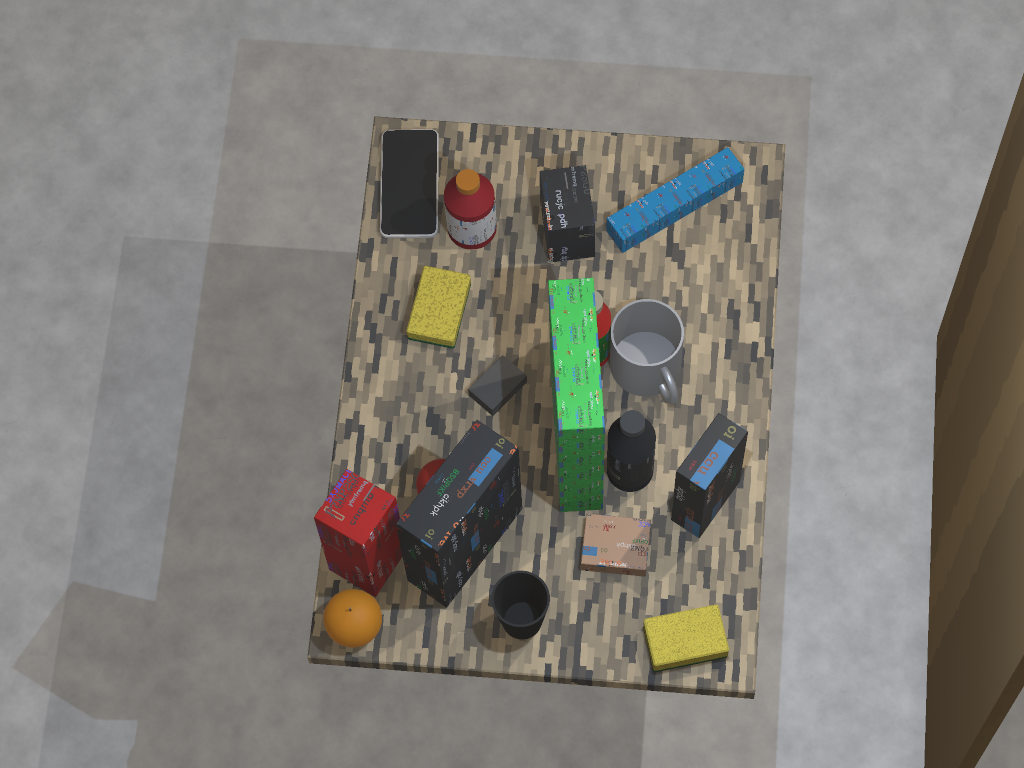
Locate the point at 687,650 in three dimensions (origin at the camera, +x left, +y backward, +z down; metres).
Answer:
(-0.212, -3.087, 0.323)

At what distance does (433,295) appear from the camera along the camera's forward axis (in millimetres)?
3278

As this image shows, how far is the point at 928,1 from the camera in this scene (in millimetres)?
4163

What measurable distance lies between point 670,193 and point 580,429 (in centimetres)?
50.1

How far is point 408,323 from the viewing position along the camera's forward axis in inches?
128.57

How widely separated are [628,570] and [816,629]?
711 mm

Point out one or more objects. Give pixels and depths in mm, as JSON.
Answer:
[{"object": "box", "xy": [567, 213], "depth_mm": 3239}, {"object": "sponge", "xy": [685, 638], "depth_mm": 3093}]

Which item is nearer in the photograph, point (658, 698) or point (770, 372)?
point (770, 372)

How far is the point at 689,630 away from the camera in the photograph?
10.158ft

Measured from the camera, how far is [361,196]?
405.5 centimetres

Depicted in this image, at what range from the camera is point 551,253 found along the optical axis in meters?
3.294

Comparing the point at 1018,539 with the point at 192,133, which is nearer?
the point at 1018,539

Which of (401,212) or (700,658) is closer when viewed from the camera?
(700,658)

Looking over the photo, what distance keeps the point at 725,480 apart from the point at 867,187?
3.545 feet

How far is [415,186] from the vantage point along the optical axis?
3.358 metres

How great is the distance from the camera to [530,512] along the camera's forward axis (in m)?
3.192

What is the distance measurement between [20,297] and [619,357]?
123.4 cm

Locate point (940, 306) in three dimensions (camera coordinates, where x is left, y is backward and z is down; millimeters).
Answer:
(-665, -3958, -120)
